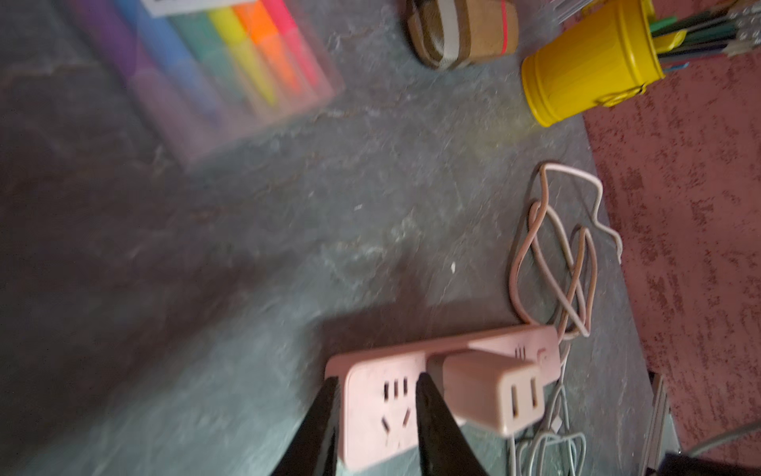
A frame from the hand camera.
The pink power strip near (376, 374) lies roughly 4 centimeters from the fingertips.
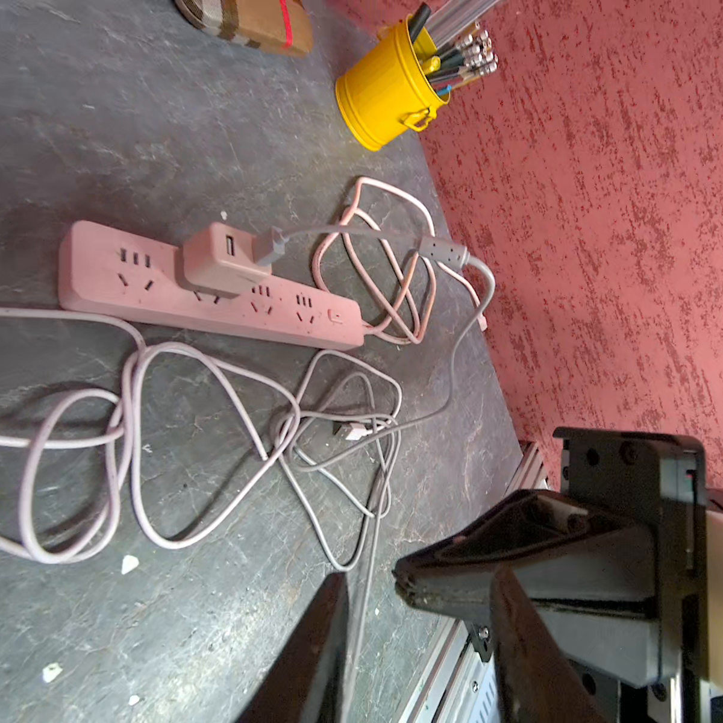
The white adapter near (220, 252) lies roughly 21 centimeters from the fingertips.
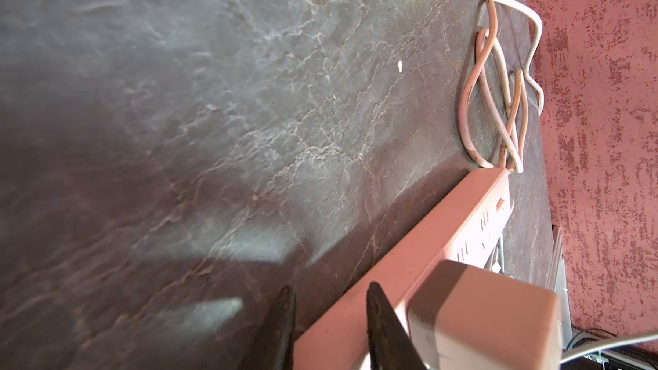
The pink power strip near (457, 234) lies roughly 9 centimeters from the fingertips.
